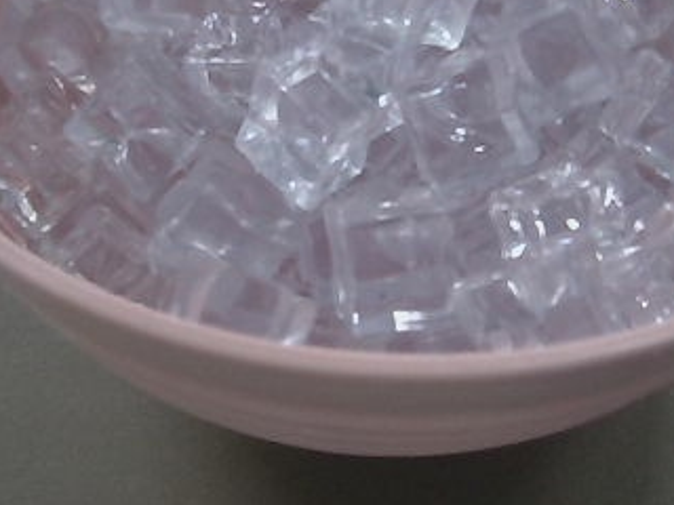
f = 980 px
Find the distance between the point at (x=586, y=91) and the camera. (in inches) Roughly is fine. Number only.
8
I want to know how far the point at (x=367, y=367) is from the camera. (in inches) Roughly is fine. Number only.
5
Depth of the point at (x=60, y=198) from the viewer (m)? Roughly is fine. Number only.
0.19
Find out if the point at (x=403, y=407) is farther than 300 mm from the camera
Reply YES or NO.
NO.
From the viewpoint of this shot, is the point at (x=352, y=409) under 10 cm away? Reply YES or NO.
NO.
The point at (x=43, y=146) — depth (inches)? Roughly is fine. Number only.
8
